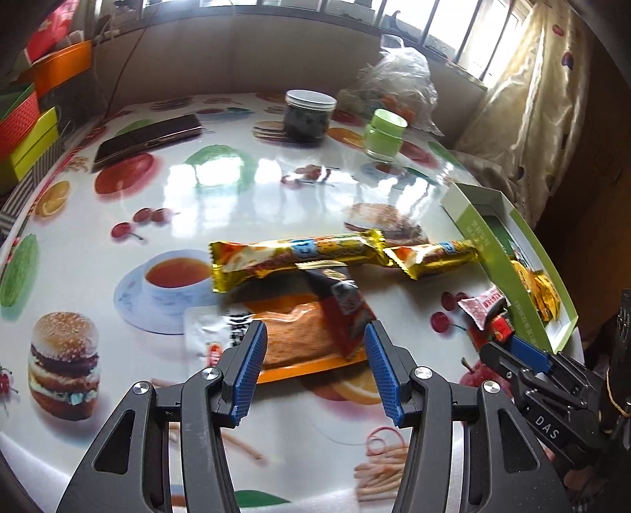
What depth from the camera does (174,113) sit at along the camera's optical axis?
310 millimetres

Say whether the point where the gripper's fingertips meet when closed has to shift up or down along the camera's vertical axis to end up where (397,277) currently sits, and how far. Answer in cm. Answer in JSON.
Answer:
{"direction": "up", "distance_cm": 2.5}

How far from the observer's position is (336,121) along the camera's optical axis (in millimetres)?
373

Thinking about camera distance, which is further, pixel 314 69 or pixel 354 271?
pixel 314 69

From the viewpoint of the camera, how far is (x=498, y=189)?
1.753 feet

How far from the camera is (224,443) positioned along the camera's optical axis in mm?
101

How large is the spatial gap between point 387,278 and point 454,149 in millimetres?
692

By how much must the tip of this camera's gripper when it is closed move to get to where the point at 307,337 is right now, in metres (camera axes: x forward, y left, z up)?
(0.010, 0.004, -0.009)

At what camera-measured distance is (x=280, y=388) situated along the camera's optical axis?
0.416ft

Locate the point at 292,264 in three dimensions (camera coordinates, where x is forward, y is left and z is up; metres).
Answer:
(0.156, 0.013, 0.001)

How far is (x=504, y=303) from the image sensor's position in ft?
0.594

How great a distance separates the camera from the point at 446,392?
0.207 feet

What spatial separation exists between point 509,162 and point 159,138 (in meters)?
0.864

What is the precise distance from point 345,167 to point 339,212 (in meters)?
0.090

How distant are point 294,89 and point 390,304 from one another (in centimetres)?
52.2

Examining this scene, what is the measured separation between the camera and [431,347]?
0.160m

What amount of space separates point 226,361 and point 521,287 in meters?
0.261

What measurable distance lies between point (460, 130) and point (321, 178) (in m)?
0.690

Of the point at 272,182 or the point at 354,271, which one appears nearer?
the point at 354,271

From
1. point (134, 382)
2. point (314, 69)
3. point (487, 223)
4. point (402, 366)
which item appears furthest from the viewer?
point (314, 69)

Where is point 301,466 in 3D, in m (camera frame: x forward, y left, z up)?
(0.101, 0.006, -0.112)

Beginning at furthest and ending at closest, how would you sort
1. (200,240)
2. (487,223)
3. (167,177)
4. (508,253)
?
1. (487,223)
2. (508,253)
3. (167,177)
4. (200,240)

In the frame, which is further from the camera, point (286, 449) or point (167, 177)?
point (167, 177)

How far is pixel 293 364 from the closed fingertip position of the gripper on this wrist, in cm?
2.5

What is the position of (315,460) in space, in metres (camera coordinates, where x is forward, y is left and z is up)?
(0.104, -0.001, -0.110)

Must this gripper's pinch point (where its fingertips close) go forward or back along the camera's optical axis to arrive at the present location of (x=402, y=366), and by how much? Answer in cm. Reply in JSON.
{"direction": "back", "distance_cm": 5.1}

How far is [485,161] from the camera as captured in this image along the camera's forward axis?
0.536 meters
